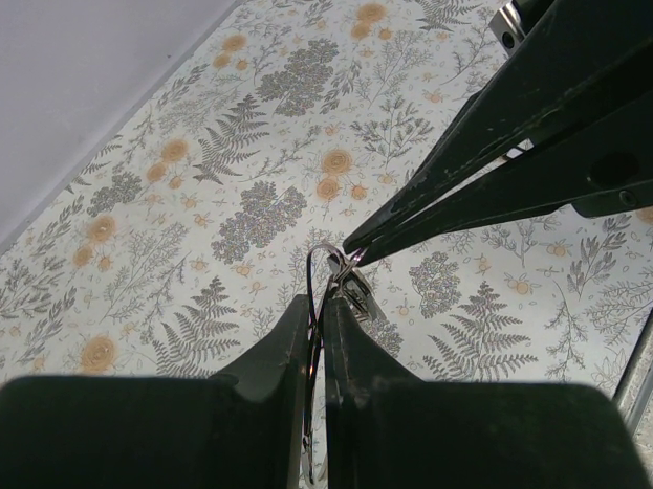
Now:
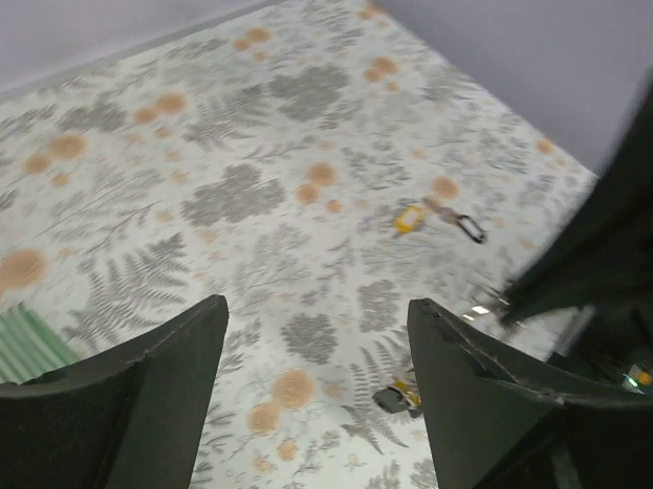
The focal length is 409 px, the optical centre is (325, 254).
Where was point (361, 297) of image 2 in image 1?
[415, 281]
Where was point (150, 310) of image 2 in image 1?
[212, 360]
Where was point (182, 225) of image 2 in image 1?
[217, 267]
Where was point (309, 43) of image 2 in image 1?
[286, 27]
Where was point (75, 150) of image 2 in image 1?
[108, 230]
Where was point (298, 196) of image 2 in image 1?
[318, 195]
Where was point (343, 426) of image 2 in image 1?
hidden
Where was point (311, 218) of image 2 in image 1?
[338, 213]
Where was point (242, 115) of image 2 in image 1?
[242, 134]
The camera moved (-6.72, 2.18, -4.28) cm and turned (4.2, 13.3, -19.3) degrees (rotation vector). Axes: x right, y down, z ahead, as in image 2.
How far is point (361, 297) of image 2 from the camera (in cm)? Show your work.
Same point in image 1: (415, 281)
Lens distortion: small
Corrected for the turn = (415, 281) rotated by (-4.2, -13.3, 19.3) degrees = (302, 322)
Shift in x = 302 - 361 = -59 px
Pixels from centre = 302 - 325 = -23 px
Depth = (focal length * move right - pixels from centre * move ahead) / shift = (409 * (-6.72) - (-23) * (-4.28)) / (-59) = (-2748.48 - 98.44) / (-59) = -2846.92 / (-59) = 48.3 cm
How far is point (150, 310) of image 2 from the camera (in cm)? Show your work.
Same point in image 1: (212, 360)
Lens distortion: small
Corrected for the turn = (212, 360) rotated by (-4.2, -13.3, 19.3) degrees = (59, 339)
Shift in x = 59 - 150 = -91 px
Pixels from centre = 59 - 325 = -266 px
Depth = (focal length * move right - pixels from centre * move ahead) / shift = (409 * (-6.72) - (-266) * (-4.28)) / (-91) = (-2748.48 - 1138.48) / (-91) = -3886.96 / (-91) = 42.7 cm
